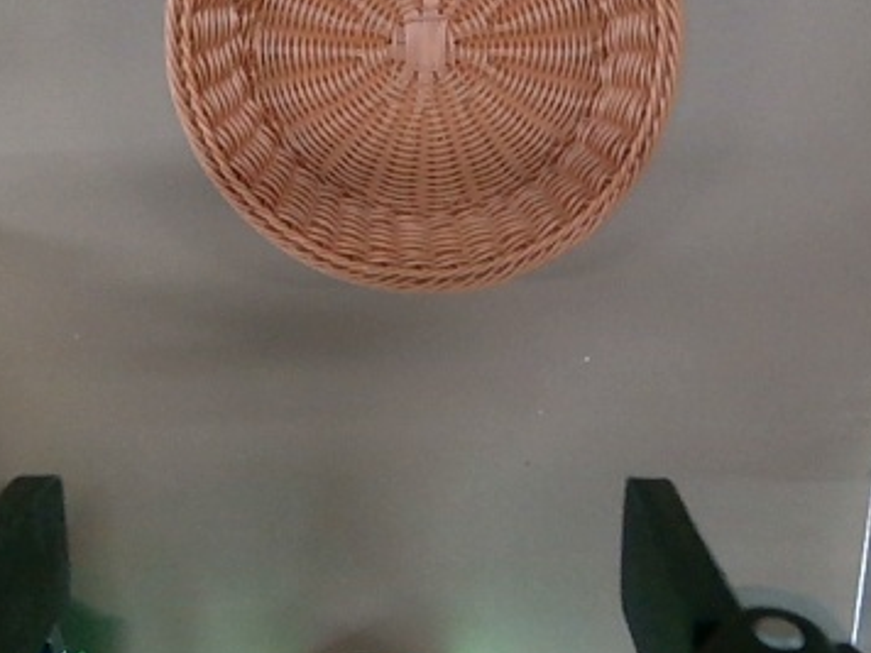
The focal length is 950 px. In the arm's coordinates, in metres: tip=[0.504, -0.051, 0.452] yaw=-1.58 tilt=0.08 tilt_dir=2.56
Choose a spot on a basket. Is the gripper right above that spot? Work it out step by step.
Basket: pixel (426, 30)
Spot straight below the gripper: (429, 107)
Gap right in the picture ≈ -0.001 m
Gap up in the picture ≈ 0.047 m
Picture right, in the arm's axes = (cos(yaw), sin(yaw)) = (cos(-1.58), sin(-1.58)) = (-0.009, -1.000)
Picture up, in the arm's axes = (-sin(yaw), cos(yaw)) = (1.000, -0.009)
Move = gap right × picture right + gap up × picture up = -0.001 × (-0.009, -1.000) + 0.047 × (1.000, -0.009) = (0.047, 0.001) m
Target = tip + move = (0.504, -0.051) + (0.047, 0.001) = (0.551, -0.050) m
Length of the move = √(0.047² + 0.001²) = 0.047 m
Lined up (within 0.02 m)? 0.047 ≥ 0.02, so no
